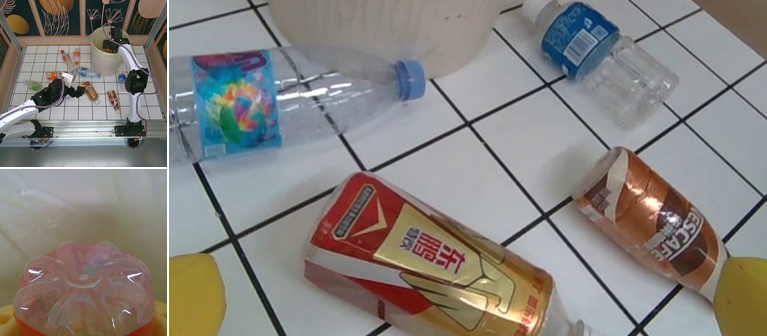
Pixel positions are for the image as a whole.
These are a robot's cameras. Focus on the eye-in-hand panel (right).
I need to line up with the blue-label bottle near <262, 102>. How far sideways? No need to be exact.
13 centimeters left
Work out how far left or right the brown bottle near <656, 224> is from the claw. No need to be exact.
13 centimeters right
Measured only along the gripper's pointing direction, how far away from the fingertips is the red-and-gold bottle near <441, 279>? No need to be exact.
13 centimeters
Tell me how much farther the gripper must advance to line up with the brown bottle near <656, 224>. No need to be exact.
20 centimeters
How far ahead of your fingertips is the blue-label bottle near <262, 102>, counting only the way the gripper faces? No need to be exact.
22 centimeters
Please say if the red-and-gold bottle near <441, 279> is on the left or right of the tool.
Left
